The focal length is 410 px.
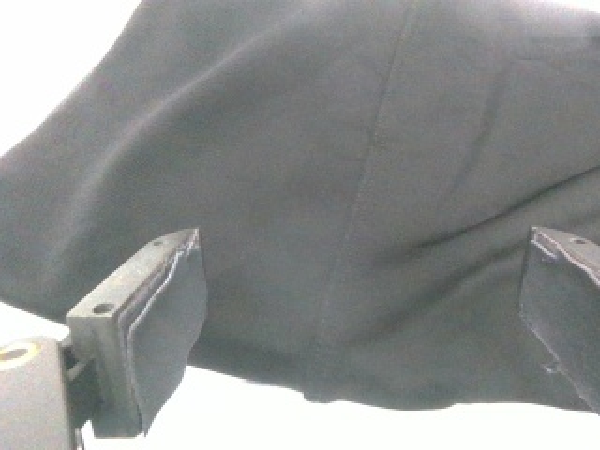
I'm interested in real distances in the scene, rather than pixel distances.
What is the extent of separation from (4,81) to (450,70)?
7.31 inches

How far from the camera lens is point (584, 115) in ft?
0.59

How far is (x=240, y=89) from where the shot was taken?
0.17 meters

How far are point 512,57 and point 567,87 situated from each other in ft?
0.10

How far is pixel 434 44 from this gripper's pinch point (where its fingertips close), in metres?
0.13

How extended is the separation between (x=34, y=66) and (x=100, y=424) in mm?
157

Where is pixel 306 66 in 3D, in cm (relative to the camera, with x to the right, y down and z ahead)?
(0.3, -6.9, 17.6)

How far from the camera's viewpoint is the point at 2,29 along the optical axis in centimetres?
17.6

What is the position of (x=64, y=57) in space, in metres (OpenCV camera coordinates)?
(-0.096, -0.069, 0.172)

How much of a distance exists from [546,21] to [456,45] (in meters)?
0.06

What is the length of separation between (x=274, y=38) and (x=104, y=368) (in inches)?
5.93

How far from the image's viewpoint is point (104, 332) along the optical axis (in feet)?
0.21

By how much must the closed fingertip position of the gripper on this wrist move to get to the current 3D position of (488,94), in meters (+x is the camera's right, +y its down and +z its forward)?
(0.070, -0.067, 0.067)

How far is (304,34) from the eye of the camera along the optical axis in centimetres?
17.8

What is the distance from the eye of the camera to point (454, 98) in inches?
6.95

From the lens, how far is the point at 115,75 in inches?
6.62

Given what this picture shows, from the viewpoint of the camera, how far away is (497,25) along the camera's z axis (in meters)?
0.20

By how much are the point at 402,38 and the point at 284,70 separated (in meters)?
0.06

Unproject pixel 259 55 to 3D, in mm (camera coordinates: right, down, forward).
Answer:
(-17, -71, 171)

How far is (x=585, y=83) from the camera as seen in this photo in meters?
0.19
